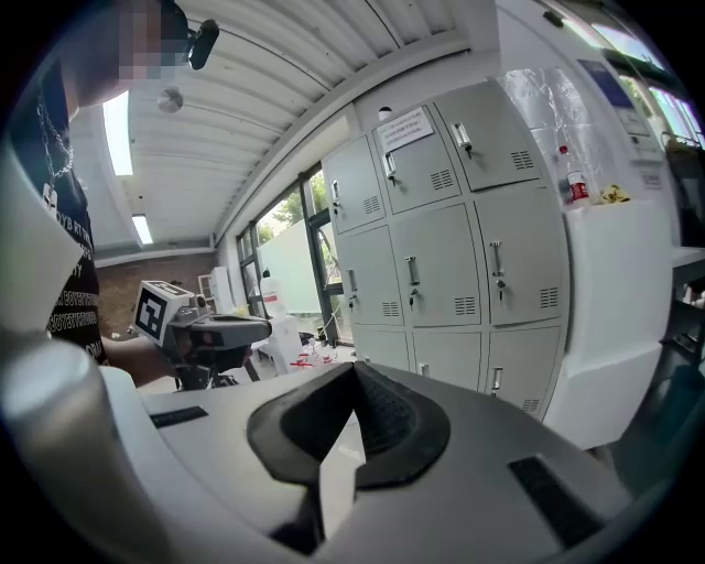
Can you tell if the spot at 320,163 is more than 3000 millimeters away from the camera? No
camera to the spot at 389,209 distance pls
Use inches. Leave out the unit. 24.9
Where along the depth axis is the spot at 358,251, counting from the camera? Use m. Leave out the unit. 0.746
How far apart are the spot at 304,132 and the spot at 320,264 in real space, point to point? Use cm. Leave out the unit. 147.0
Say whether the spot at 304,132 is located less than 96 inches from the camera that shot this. Yes
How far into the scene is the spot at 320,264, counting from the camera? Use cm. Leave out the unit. 195.6
